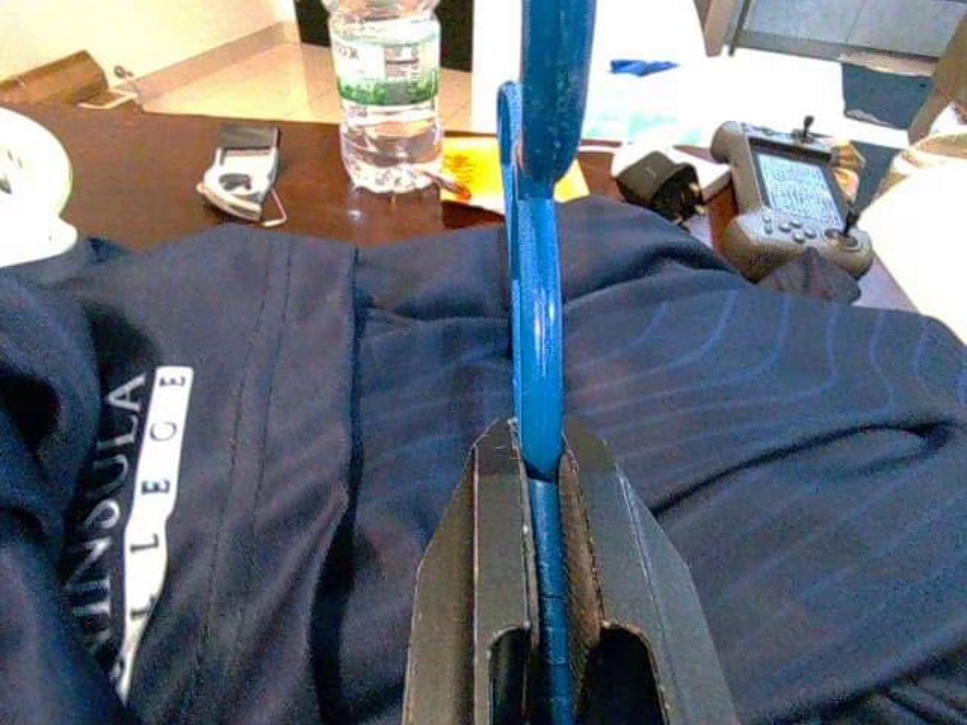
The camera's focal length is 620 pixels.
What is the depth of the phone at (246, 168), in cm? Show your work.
True span ~ 5.3 cm
Opposite edges: (214, 154), (274, 180)
Span in the image = sqrt((274 - 214)**2 + (180 - 154)**2) = 65 px
Distance from the camera = focal length * true span / span in the image = 620 * 5.3 / 65 = 50.6 cm
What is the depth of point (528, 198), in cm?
9.3
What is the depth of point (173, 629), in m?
0.147
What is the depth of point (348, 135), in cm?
45.5
